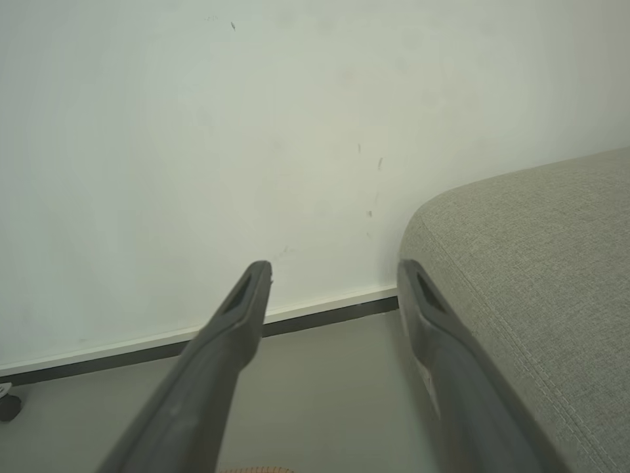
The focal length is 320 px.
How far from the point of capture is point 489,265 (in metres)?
0.29

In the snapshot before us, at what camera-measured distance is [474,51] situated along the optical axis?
48.1 centimetres

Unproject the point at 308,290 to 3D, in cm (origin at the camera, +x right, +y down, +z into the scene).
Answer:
(-1.2, 11.4, 68.2)

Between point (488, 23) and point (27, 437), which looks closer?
point (488, 23)

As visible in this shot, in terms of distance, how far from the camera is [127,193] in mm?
583

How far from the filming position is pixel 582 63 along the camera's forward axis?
482mm

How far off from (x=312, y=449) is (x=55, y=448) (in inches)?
20.62

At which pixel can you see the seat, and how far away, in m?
[614,276], 0.215 m

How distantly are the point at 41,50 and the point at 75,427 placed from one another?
0.68m

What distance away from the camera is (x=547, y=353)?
0.20 m

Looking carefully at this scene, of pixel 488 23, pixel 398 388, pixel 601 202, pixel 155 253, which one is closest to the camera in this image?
pixel 601 202

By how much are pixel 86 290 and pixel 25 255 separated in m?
0.12

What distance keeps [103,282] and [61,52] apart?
1.309 ft

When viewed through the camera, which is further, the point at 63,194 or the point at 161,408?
the point at 63,194

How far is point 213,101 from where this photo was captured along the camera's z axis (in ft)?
1.70

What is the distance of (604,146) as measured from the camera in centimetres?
54.2

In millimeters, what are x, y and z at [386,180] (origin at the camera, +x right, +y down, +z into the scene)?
(132, -101, 574)

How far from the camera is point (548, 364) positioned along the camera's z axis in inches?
7.79
